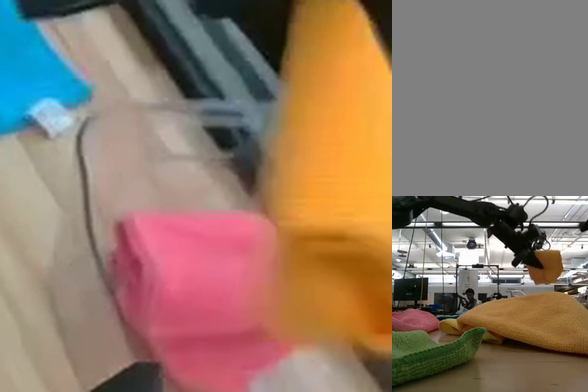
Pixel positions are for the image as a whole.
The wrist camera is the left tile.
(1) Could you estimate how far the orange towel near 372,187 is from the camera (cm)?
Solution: 20.4 centimetres
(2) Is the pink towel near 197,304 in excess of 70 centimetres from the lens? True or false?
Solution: false
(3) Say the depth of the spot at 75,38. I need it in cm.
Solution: 55.9 centimetres
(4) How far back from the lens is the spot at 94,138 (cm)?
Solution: 50.5 centimetres
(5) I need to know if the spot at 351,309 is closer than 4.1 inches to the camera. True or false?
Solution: false
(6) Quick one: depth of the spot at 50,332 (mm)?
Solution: 402 millimetres
